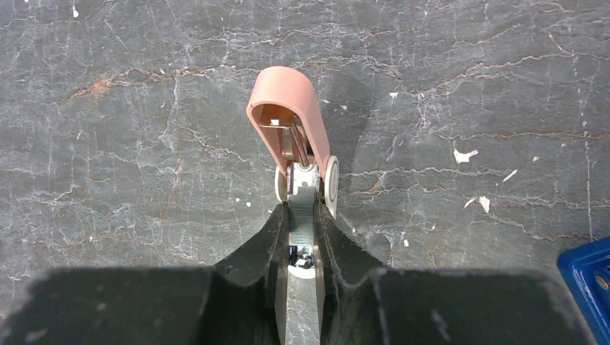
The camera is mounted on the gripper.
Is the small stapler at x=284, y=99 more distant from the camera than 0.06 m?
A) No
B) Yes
B
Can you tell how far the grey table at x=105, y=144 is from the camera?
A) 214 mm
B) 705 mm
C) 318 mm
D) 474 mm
A
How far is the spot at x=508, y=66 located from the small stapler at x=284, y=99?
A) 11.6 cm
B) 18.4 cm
A
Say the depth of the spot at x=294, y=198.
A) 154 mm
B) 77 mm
A
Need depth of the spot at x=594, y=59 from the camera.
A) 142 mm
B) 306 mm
A
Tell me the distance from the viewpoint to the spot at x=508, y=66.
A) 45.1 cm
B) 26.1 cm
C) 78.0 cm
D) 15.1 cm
D
